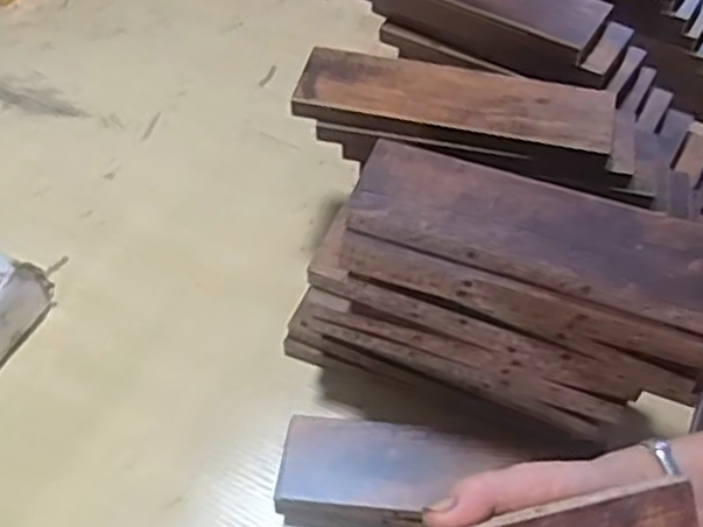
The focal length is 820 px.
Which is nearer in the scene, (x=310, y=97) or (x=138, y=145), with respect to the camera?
(x=310, y=97)

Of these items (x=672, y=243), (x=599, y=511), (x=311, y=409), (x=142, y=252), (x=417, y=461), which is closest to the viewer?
(x=599, y=511)

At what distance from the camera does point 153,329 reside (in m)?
0.651

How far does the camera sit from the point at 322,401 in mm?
615

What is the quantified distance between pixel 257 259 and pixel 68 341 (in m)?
0.166

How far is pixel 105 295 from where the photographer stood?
672 mm

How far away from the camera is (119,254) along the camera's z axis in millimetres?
701

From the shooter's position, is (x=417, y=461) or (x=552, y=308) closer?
(x=552, y=308)

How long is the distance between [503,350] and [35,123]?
19.96 inches

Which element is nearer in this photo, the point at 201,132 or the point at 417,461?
the point at 417,461

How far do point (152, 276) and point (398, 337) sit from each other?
0.809 feet

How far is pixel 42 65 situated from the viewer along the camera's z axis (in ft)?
2.726

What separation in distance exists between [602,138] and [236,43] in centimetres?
45.4

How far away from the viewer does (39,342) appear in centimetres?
63.2

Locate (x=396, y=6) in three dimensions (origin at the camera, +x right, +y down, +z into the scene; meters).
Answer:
(0.037, -0.210, 0.676)

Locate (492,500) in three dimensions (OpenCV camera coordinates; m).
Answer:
(0.055, 0.093, 0.324)

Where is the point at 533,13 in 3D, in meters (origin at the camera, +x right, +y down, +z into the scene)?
(0.136, -0.187, 0.619)

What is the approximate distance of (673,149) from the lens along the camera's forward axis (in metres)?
0.629

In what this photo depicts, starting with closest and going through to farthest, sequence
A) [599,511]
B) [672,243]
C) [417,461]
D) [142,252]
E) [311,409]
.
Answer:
[599,511], [672,243], [417,461], [311,409], [142,252]

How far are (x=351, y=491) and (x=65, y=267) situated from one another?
1.031ft

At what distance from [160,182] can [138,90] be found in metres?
0.118

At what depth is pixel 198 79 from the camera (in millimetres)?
827

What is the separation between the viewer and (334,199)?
0.726m
